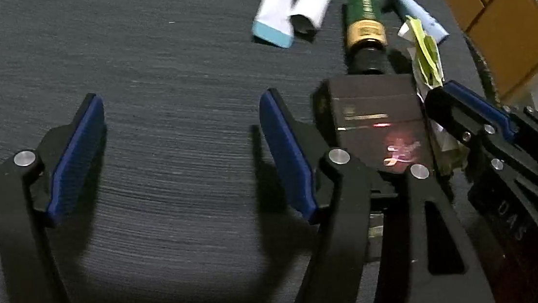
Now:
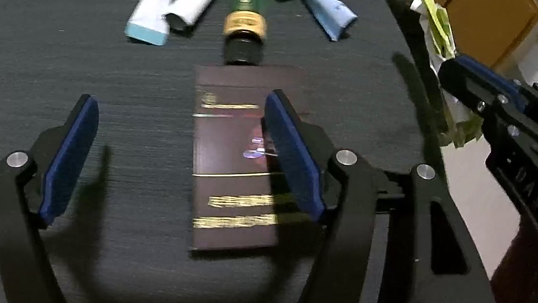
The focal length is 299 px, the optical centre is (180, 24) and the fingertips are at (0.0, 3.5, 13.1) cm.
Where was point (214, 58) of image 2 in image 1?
[339, 65]
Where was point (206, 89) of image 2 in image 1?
[346, 99]
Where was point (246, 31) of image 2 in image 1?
[373, 40]
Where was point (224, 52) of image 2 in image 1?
[350, 59]
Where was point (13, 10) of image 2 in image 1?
out of view
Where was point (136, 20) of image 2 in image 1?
[262, 18]
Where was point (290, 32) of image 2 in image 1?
[395, 44]
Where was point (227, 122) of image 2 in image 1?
[366, 132]
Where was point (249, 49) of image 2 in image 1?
[378, 58]
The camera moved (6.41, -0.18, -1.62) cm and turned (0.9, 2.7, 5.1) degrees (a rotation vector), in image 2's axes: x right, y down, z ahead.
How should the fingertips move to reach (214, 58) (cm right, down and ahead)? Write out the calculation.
Same point in image 1: (339, 65)
Lens distortion: too large to triangulate
Depth by eye: about 17.1 cm
Right of the camera = (x - centre x) * depth / focal length = (214 - 180) * 17.1 / 299 = 1.9 cm
Down from the camera = (y - centre y) * depth / focal length = (58 - 24) * 17.1 / 299 = 1.9 cm
Offset = (right, down, depth) - fingertips = (1.9, 1.9, 17.1) - (0.0, 3.5, 13.1) = (1.9, -1.6, 4.0) cm
Between the fingers? no
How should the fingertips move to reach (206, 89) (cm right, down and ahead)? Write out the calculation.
Same point in image 1: (346, 99)
Lens distortion: too large to triangulate
Depth by eye: about 12.9 cm
Right of the camera = (x - centre x) * depth / focal length = (206 - 180) * 12.9 / 299 = 1.1 cm
Down from the camera = (y - centre y) * depth / focal length = (89 - 24) * 12.9 / 299 = 2.8 cm
Offset = (right, down, depth) - fingertips = (1.1, 2.8, 12.9) - (0.0, 3.5, 13.1) = (1.1, -0.7, -0.2) cm
Between the fingers? yes
